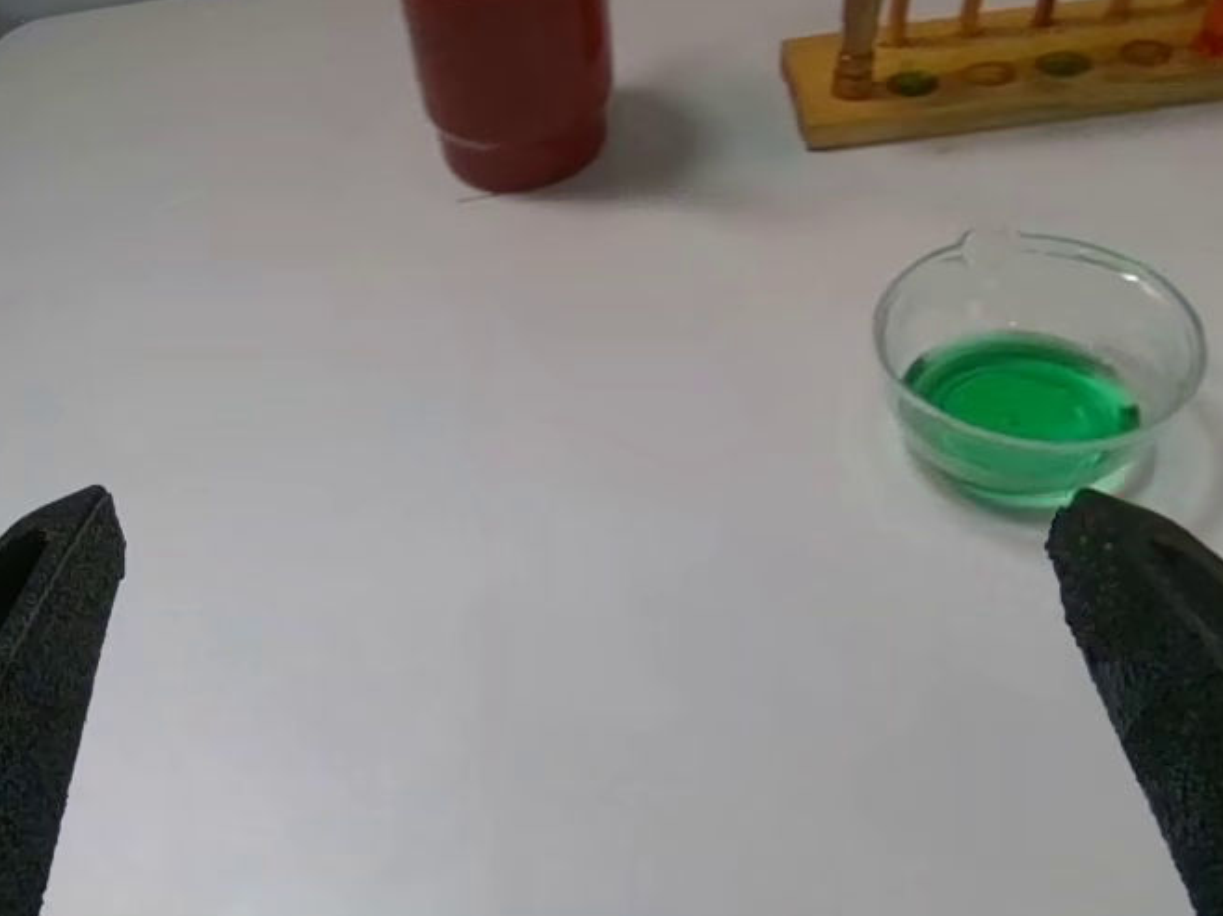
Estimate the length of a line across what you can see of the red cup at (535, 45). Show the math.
Real size ~ 7.3 cm
Edge pixels: (414, 49), (609, 43)
Size in pixels = sqrt((609 - 414)**2 + (49 - 43)**2) = 195 px
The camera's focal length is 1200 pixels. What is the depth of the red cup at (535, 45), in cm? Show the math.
Distance from the camera = focal length * real size / size in pixels = 1200 * 7.3 / 195 = 44.9 cm
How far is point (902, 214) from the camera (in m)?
0.443
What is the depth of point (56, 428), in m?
0.435
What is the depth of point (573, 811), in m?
0.315
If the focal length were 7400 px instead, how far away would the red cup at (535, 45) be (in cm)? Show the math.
Distance from the camera = focal length * real size / size in pixels = 7400 * 7.3 / 195 = 277.0 cm
